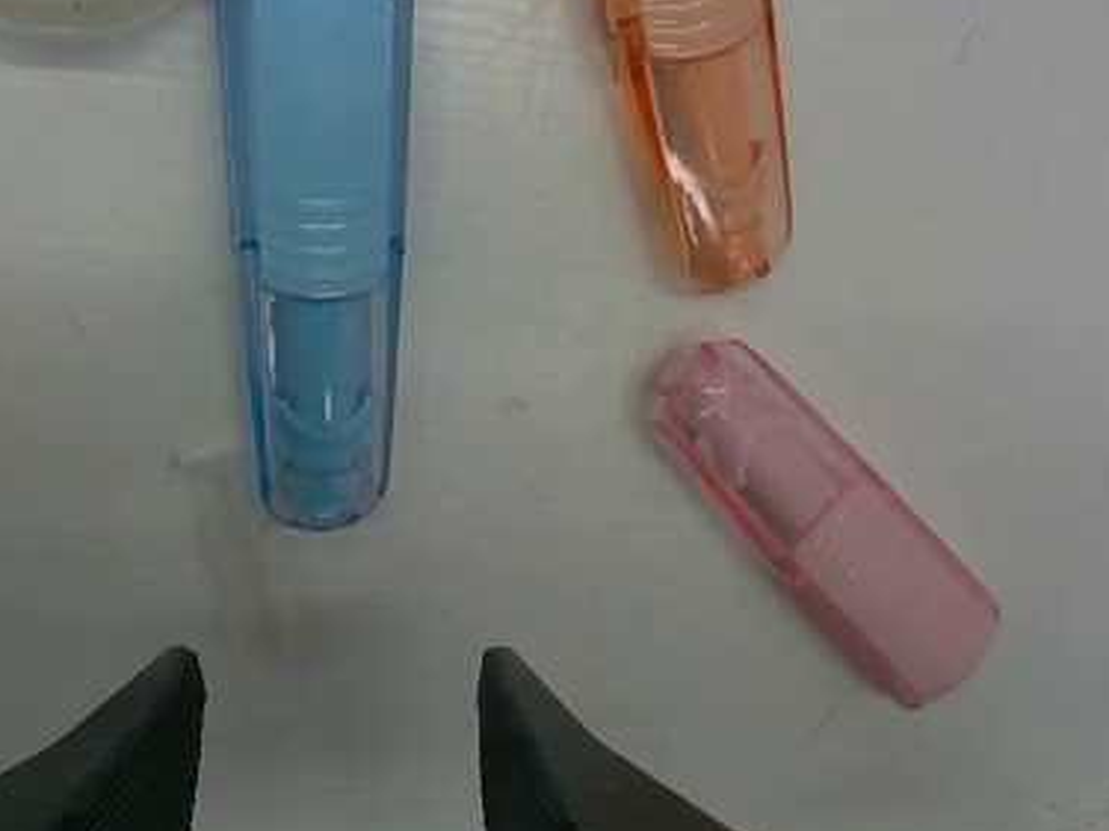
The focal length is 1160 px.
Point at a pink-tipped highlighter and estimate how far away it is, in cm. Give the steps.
Position in the image: (873, 575)
Edges: (770, 562), (870, 470)
Size in pixels = √((870 − 770)² + (562 − 470)²) = 136 px
Actual size ≈ 2.3 cm
Depth = focal length × actual size / size in pixels = 1160 × 2.3 / 136 = 19.6 cm
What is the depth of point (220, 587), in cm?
18.8
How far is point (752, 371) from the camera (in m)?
0.191
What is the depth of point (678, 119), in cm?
17.2
